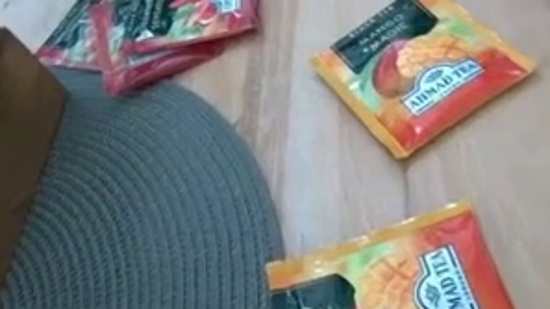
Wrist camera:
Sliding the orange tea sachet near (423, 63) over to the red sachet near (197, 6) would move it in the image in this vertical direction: up.
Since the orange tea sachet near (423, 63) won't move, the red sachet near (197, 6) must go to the right in the image to meet it.
